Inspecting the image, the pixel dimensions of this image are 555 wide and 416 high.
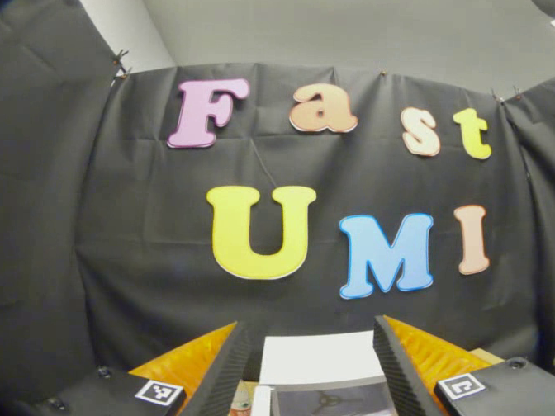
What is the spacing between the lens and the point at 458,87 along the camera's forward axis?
1.022m

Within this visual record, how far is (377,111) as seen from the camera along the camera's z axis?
37.91 inches

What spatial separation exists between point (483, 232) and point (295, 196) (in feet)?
2.719

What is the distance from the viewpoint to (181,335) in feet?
2.444

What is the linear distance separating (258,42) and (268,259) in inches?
90.59

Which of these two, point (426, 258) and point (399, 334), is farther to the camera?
point (426, 258)

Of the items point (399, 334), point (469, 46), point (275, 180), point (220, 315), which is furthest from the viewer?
point (469, 46)

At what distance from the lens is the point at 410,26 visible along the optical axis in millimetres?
1556

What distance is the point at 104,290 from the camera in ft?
2.431

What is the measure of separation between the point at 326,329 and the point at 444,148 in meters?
0.955

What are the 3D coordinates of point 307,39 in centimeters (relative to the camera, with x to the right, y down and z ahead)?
(22.6, -175.7, 194.6)

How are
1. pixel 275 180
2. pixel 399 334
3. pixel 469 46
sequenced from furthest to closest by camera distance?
pixel 469 46 > pixel 275 180 > pixel 399 334

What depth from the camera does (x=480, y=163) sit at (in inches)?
37.03

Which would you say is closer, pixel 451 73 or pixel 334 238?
pixel 334 238

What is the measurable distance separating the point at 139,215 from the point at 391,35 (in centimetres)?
248.5

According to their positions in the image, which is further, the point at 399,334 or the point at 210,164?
the point at 210,164

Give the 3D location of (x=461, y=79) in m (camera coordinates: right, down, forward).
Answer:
(1.943, -1.600, 2.016)

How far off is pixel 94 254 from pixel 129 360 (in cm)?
46.0

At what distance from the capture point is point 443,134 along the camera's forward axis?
0.962 metres

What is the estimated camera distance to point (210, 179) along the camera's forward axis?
0.889m

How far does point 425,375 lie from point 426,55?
2.858 metres

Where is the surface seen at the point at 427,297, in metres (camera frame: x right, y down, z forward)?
(0.546, 0.384, 0.812)

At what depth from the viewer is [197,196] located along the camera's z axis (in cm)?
86.8
